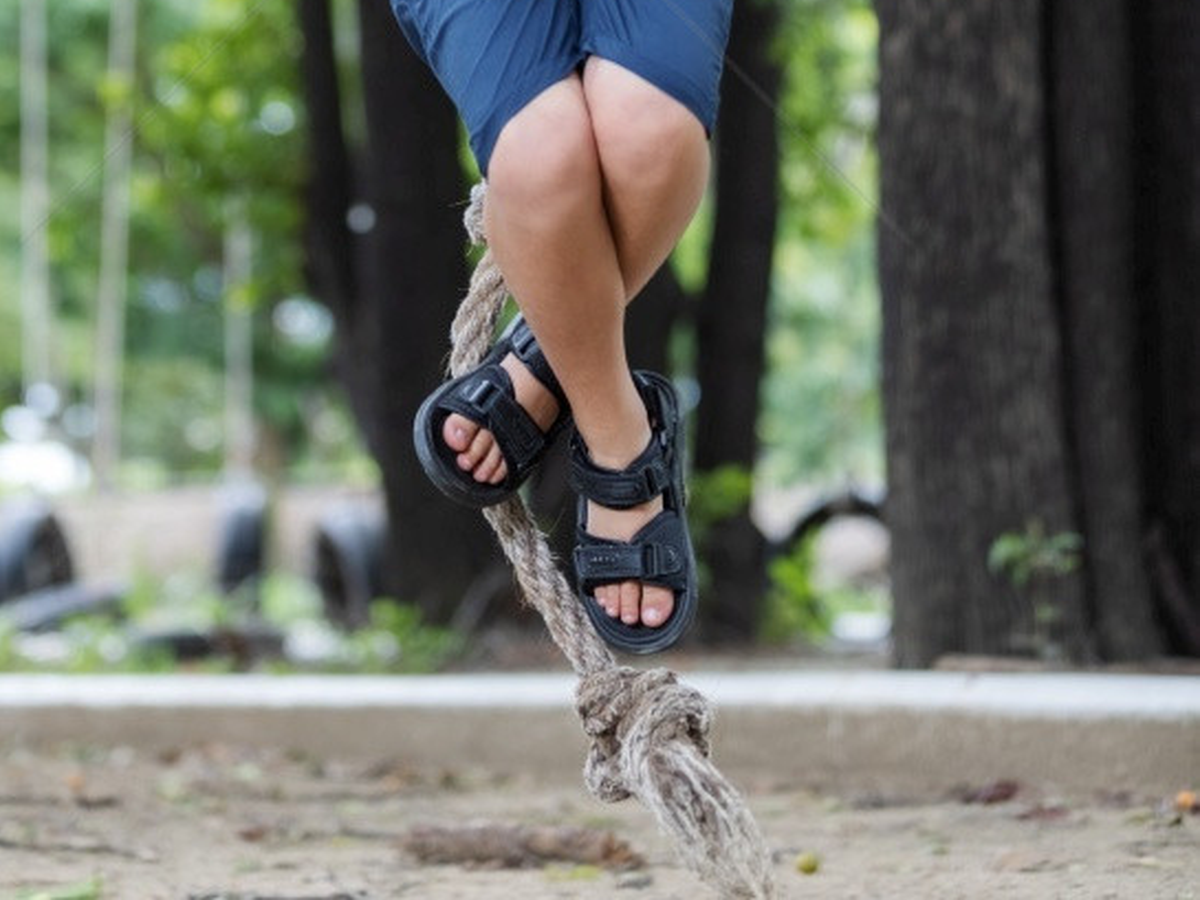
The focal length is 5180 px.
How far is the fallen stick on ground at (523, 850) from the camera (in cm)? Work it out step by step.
Edges: (402, 843), (634, 849)
Real span ≈ 33.6 cm
Span in the image = √((634 - 402)² + (849 - 843)²) = 232 px
Distance = focal length × real span / span in the image = 5180 × 33.6 / 232 = 750.2 cm
